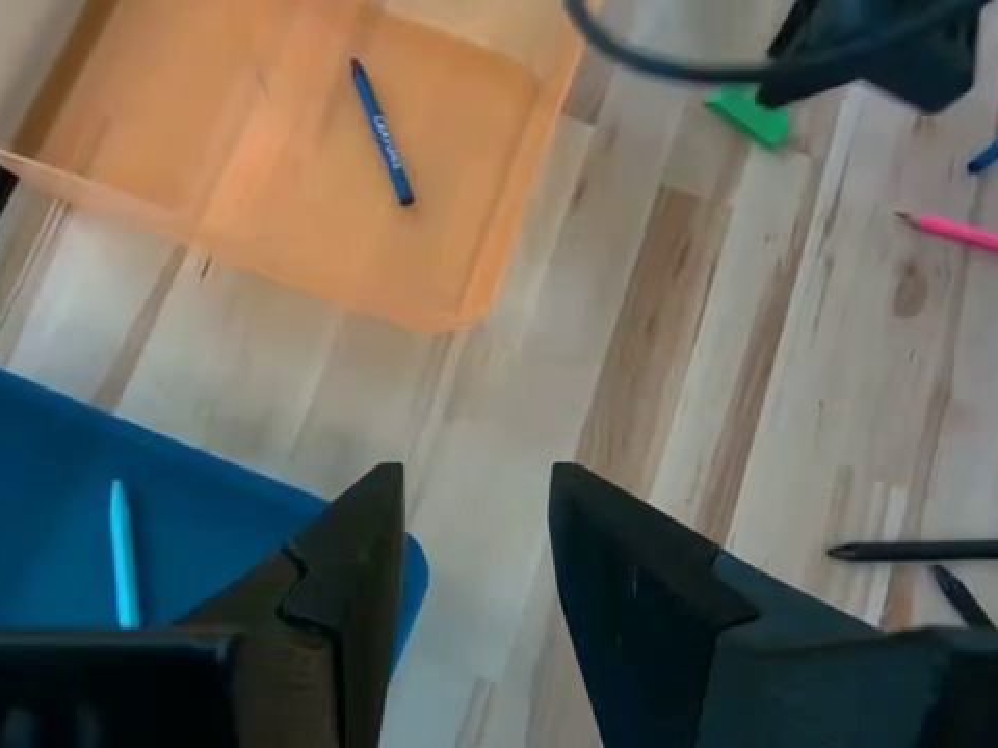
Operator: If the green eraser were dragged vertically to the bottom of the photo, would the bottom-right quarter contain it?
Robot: Yes
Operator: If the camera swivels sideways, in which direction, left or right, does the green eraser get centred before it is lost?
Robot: Right
